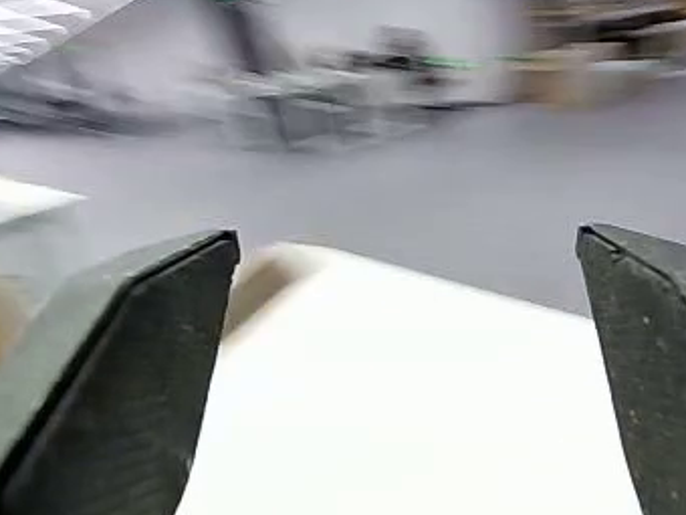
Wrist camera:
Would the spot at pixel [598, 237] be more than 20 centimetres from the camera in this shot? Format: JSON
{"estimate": false}

